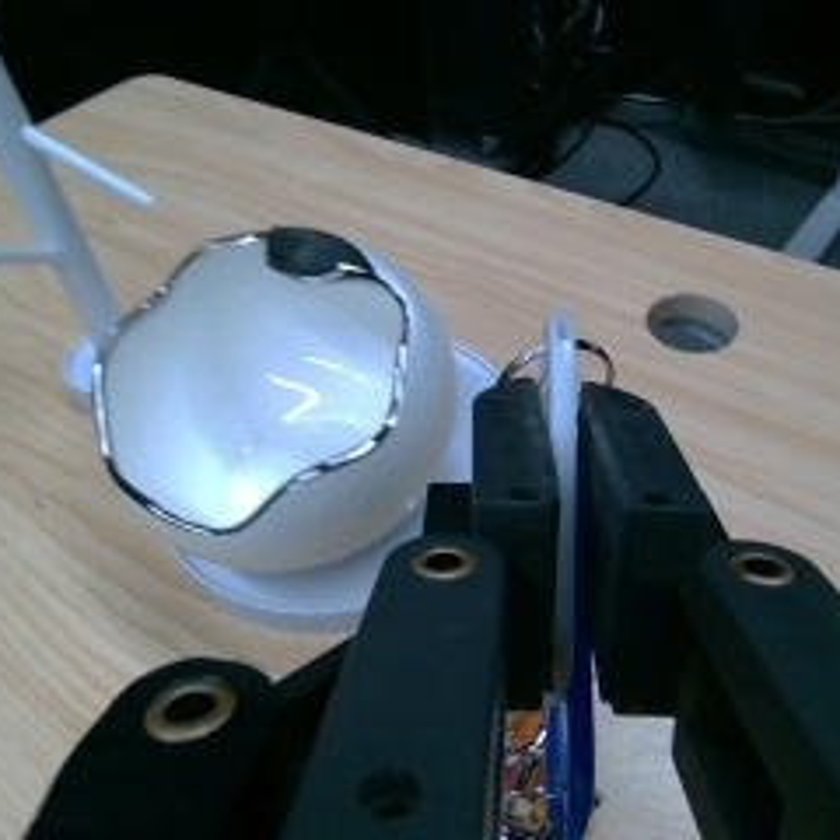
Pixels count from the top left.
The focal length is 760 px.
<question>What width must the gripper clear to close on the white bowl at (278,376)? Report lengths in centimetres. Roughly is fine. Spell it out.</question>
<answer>Twelve centimetres</answer>
